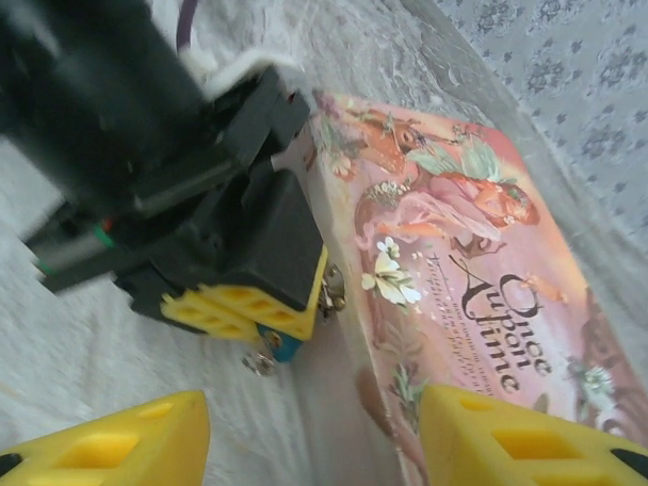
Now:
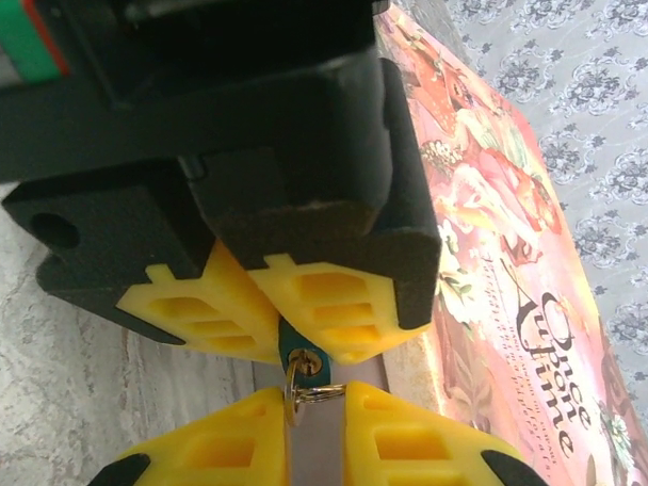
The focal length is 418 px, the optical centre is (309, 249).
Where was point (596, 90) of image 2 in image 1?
[625, 68]
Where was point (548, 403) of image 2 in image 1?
[491, 355]
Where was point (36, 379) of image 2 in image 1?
[156, 370]
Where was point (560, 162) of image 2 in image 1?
[606, 144]
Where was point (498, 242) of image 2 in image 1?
[447, 243]
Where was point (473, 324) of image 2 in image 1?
[409, 304]
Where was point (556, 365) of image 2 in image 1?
[511, 328]
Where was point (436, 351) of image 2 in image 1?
[368, 322]
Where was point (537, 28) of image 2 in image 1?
[551, 27]
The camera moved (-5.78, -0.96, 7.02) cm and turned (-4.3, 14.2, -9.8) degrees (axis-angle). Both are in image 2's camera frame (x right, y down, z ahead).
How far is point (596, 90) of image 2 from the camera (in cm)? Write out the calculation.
Same point in image 1: (625, 68)
Lens distortion: small
Corrected for the turn = (625, 68) rotated by (4.3, -14.2, 9.8) degrees = (516, 101)
Disparity in x = 516 − 596 = -80 px
Pixels from centre = 516 − 309 = 207 px
Depth = (focal length × move right − pixels from centre × move ahead) ÷ disparity = (418 × (-5.78) − 207 × 7.02) ÷ (-80) = (-2416.04 − 1453.14) ÷ (-80) = -3869.18 ÷ (-80) = 48.4 cm
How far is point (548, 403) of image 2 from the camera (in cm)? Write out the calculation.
Same point in image 1: (491, 355)
Lens distortion: small
Corrected for the turn = (491, 355) rotated by (4.3, -14.2, 9.8) degrees = (360, 335)
Disparity in x = 360 − 548 = -188 px
Pixels from centre = 360 − 309 = 51 px
Depth = (focal length × move right − pixels from centre × move ahead) ÷ disparity = (418 × (-5.78) − 51 × 7.02) ÷ (-188) = (-2416.04 − 358.02) ÷ (-188) = -2774.06 ÷ (-188) = 14.8 cm
